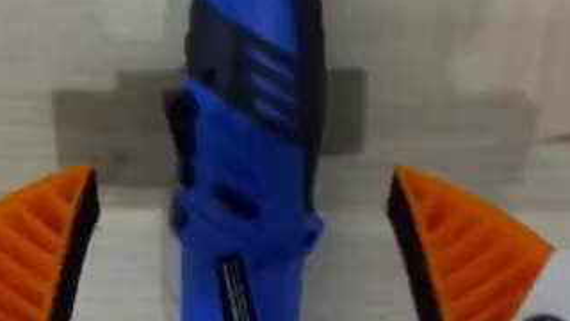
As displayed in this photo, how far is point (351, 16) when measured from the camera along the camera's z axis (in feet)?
0.793

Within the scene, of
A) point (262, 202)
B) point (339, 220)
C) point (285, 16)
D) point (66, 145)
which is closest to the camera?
point (285, 16)

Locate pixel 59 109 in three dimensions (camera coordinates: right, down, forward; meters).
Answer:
(-0.086, -0.019, 0.243)

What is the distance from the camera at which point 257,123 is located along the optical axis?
213 millimetres

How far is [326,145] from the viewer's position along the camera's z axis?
0.858 ft

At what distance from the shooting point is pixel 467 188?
10.87 inches

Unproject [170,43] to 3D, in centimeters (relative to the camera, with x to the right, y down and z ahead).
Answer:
(-4.3, -4.3, 23.8)

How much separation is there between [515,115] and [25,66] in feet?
0.622

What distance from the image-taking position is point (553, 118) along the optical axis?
0.879ft

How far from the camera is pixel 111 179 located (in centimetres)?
25.7

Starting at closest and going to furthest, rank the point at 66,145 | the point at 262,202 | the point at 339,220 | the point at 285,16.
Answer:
the point at 285,16 → the point at 262,202 → the point at 66,145 → the point at 339,220

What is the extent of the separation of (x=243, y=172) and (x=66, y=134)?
0.253 ft

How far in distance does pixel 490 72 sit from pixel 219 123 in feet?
0.363

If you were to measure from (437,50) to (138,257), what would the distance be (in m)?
0.147

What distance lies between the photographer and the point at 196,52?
21.0cm

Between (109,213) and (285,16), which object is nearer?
(285,16)

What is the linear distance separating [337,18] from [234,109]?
59 mm

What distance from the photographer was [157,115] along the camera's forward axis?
9.77 inches

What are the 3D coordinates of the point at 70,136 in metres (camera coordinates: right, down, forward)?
(-0.084, -0.009, 0.247)

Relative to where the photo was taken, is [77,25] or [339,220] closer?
[77,25]

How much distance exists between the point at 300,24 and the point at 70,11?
0.086 metres

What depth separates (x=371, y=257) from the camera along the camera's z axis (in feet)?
0.934
